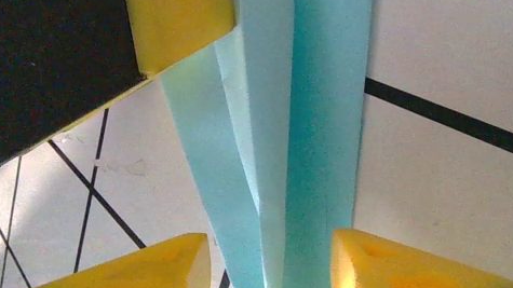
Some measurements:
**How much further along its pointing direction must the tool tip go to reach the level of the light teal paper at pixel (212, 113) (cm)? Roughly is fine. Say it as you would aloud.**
Seven centimetres

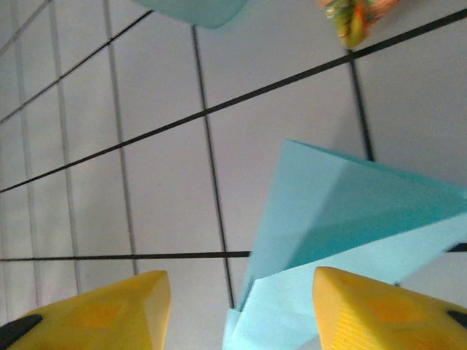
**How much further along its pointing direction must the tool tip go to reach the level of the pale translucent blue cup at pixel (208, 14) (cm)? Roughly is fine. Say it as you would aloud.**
Thirteen centimetres

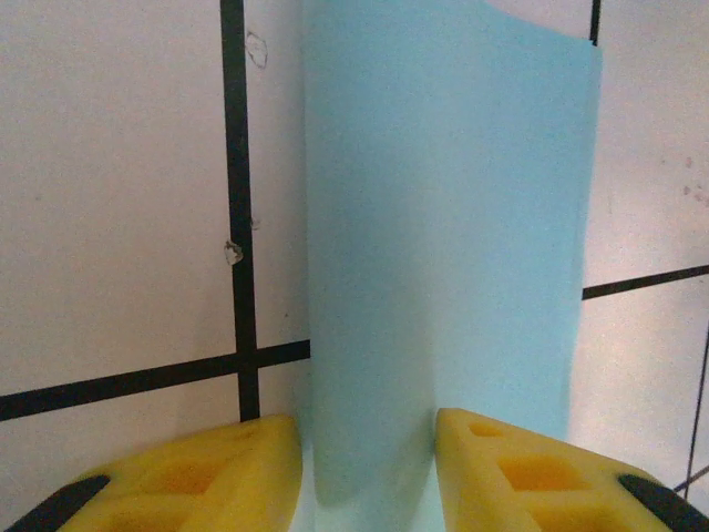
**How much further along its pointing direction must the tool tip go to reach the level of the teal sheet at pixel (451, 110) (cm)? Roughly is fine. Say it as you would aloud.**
Three centimetres

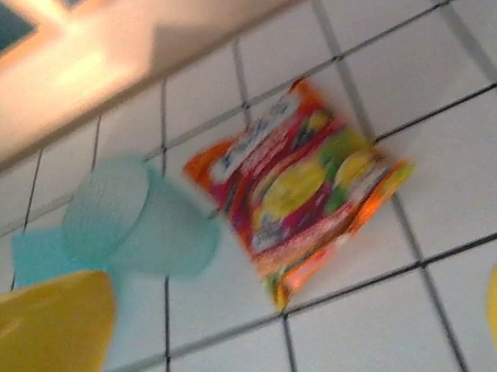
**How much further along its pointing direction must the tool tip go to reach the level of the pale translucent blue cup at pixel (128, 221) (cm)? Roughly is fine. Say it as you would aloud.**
Fifteen centimetres

